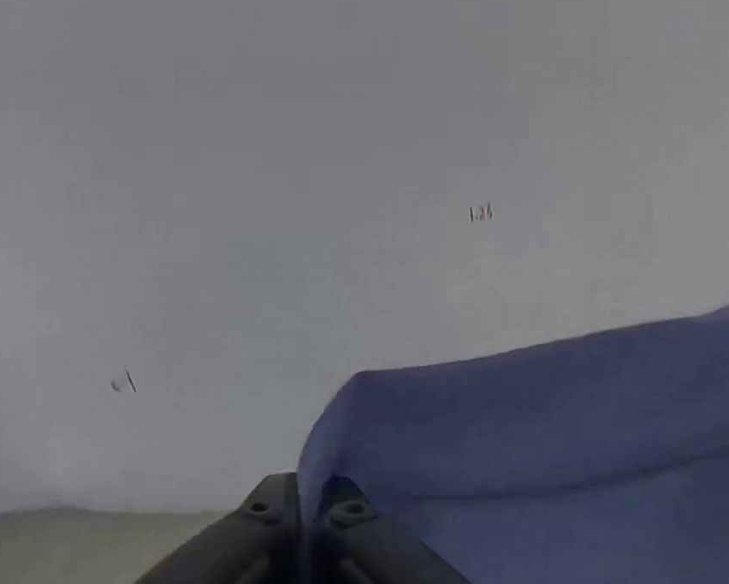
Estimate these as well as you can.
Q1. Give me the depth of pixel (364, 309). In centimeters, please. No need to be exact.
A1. 78 cm or so.

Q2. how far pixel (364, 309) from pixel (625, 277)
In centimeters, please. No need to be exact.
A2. roughly 49 cm

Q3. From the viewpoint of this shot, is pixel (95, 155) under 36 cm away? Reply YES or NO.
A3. NO

